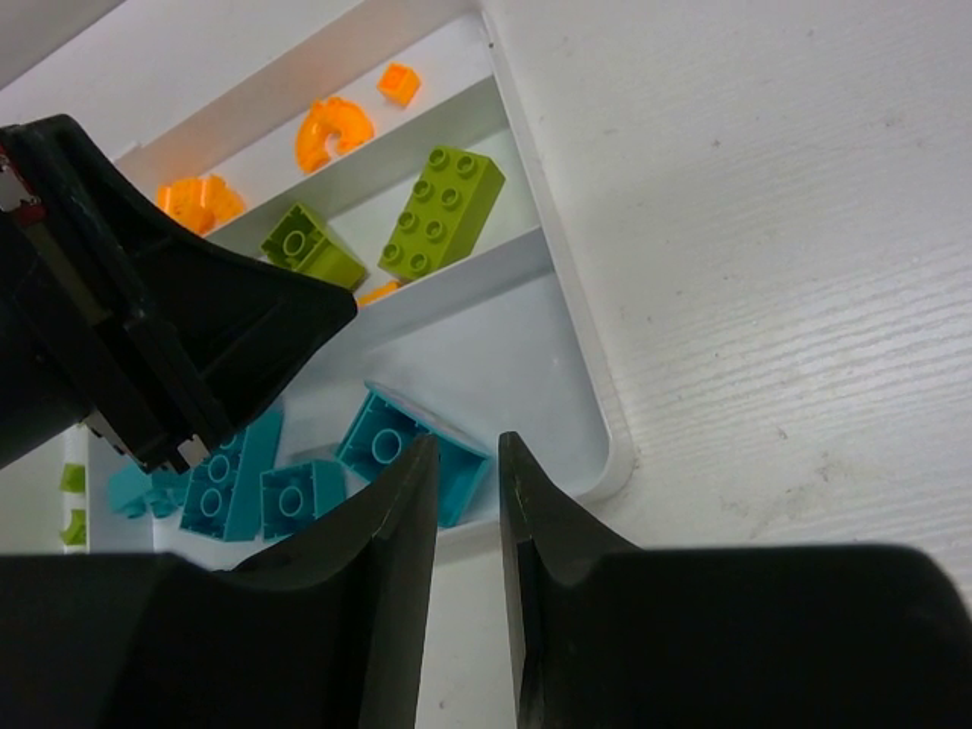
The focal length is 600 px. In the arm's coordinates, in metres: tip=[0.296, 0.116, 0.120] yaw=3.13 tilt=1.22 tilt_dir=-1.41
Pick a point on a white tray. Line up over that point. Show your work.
White tray: pixel (488, 340)
Going straight down, the gripper lands at: (587, 485)
Offset right in the image ≈ -0.039 m
Offset up in the image ≈ 0.065 m
Image right, in the arm's axes = (cos(yaw), sin(yaw)) = (cos(3.13), sin(3.13)) = (-1.000, 0.012)
Image up, in the arm's axes = (-sin(yaw), cos(yaw)) = (-0.012, -1.000)
Move = offset right · image right + offset up · image up = -0.039 · (-1.000, 0.012) + 0.065 · (-0.012, -1.000) = (0.038, -0.065) m
New position = tip + move = (0.296, 0.116) + (0.038, -0.065) = (0.334, 0.051) m
Length of the move = √(0.038² + (-0.065)²) = 0.075 m
Lined up before the move (within 0.02 m)? 0.075 ≥ 0.02, so no
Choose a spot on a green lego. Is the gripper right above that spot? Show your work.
Green lego: pixel (457, 189)
Going straight down, the gripper lands at: (587, 485)
Offset right in the image ≈ -0.039 m
Offset up in the image ≈ 0.126 m
Image right, in the arm's axes = (cos(yaw), sin(yaw)) = (cos(3.13), sin(3.13)) = (-1.000, 0.012)
Image up, in the arm's axes = (-sin(yaw), cos(yaw)) = (-0.012, -1.000)
Move = offset right · image right + offset up · image up = -0.039 · (-1.000, 0.012) + 0.126 · (-0.012, -1.000) = (0.037, -0.126) m
New position = tip + move = (0.296, 0.116) + (0.037, -0.126) = (0.333, -0.010) m
Length of the move = √(0.037² + (-0.126)²) = 0.131 m
Lined up (within 0.02 m)? 0.131 ≥ 0.02, so no
